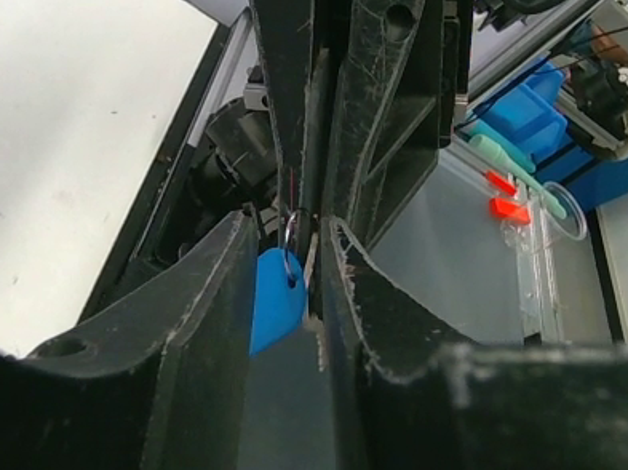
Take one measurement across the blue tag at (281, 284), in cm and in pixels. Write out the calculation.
Actual size: about 2.1 cm
Edges: (276, 341), (284, 254)
Size in the image = sqrt((284 - 276)^2 + (341 - 254)^2) = 87 px
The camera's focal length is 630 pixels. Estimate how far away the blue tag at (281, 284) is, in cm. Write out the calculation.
Depth = focal length * actual size / size in the image = 630 * 2.1 / 87 = 15.2 cm
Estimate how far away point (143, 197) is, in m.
0.59
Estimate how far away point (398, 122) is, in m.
0.19
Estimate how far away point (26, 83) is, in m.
0.58
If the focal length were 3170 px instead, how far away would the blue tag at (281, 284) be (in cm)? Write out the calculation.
Depth = focal length * actual size / size in the image = 3170 * 2.1 / 87 = 76.5 cm
